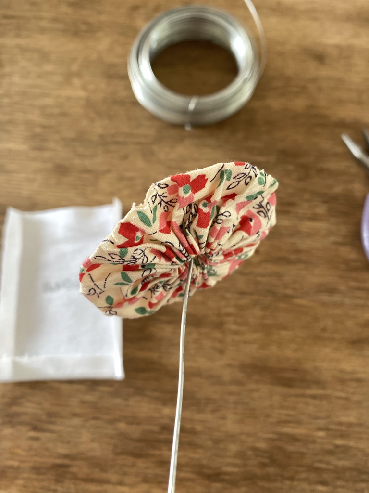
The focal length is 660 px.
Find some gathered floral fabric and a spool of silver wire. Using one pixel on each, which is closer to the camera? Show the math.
Gathered floral fabric: pixel (180, 238), depth ≈ 22.7 cm
Spool of silver wire: pixel (188, 32), depth ≈ 33.3 cm
Depths: 22.7 < 33.3
Closer to the camera: gathered floral fabric
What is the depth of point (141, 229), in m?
0.22
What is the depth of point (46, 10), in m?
0.35
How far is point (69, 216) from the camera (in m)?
0.31
